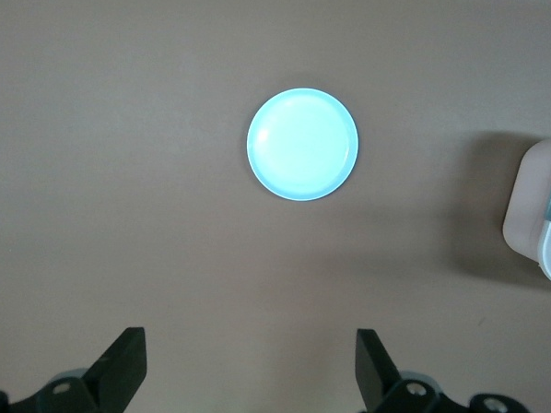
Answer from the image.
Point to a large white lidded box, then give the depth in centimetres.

537,211, 51.9 cm

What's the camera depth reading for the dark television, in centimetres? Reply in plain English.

There isn't a dark television in this view.

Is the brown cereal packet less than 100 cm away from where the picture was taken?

I can't spot any brown cereal packet.

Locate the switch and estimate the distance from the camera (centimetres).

I can't spot any switch.

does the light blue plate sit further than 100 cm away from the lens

no

